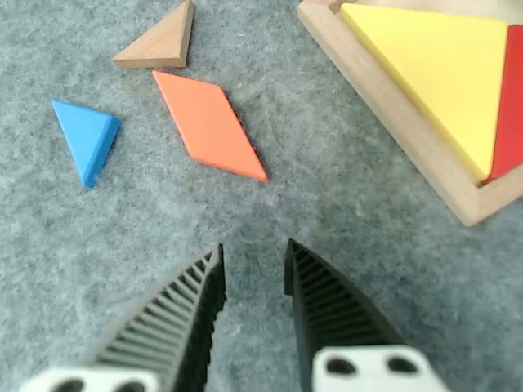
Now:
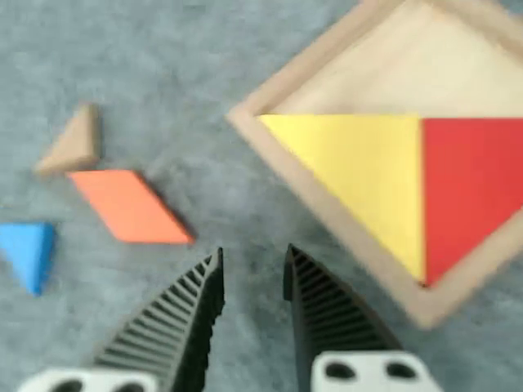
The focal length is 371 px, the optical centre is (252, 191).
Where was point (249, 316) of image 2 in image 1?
hidden
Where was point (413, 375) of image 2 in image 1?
on the gripper
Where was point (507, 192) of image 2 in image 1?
out of view
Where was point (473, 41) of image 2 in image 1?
out of view
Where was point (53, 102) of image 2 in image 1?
out of view
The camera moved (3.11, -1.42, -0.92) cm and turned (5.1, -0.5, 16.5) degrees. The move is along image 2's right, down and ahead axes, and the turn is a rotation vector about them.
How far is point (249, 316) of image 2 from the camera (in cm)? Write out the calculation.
Same point in image 1: hidden, so can't triangulate
Depth ≈ 14.7 cm
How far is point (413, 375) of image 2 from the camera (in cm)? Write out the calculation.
Same point in image 1: it moves with the camera, so can't triangulate
Depth ≈ 7.1 cm
